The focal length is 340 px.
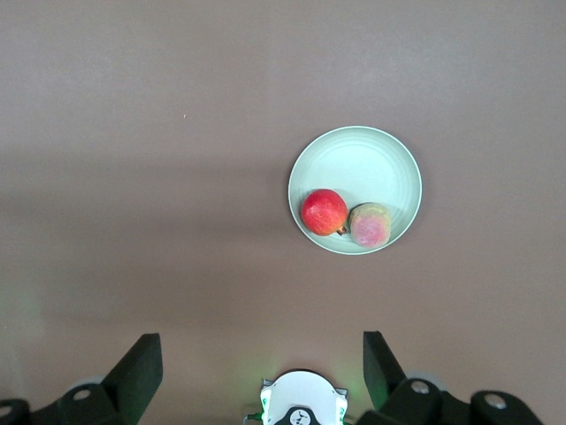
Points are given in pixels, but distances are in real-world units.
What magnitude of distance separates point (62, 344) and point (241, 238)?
52.7cm

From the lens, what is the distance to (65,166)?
26.12 inches

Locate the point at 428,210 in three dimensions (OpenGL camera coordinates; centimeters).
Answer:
(25.2, 0.6, -60.0)

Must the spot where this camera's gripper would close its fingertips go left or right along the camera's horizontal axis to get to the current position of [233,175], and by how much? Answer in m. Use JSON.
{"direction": "left", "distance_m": 0.083}

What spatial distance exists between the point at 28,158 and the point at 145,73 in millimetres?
304

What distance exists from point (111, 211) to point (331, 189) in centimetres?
43.5

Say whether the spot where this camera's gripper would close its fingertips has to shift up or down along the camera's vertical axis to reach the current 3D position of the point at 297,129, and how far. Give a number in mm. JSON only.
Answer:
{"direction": "up", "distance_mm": 204}

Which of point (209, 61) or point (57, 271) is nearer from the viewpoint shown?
point (209, 61)

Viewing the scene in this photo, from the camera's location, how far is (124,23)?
57.5 centimetres

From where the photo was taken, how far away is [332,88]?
0.563 meters

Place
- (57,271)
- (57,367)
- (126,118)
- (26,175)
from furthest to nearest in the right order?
1. (57,367)
2. (57,271)
3. (26,175)
4. (126,118)

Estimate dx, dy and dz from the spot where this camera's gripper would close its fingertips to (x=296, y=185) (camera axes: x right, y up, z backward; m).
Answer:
(0.031, 0.110, -0.438)

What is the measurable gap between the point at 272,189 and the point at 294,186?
0.150ft

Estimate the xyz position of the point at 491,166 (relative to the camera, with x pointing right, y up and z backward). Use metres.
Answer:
(0.343, 0.078, -0.565)

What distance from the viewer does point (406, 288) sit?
64.7 cm

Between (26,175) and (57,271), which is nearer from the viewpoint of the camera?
(26,175)

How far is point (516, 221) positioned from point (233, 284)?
529mm

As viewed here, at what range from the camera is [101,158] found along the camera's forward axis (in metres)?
0.650

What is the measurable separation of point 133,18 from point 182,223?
0.366 m

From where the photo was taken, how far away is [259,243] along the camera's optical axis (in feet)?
2.162

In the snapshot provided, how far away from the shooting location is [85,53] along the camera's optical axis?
0.597 meters

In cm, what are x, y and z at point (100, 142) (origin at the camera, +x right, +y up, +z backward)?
(-34.8, 13.5, -64.1)

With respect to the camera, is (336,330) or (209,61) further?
(336,330)

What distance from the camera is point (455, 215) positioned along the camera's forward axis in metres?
0.596

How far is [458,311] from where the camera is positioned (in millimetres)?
647

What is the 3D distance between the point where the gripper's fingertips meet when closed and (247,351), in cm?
62.3

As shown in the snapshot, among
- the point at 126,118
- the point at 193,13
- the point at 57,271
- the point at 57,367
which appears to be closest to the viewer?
the point at 193,13
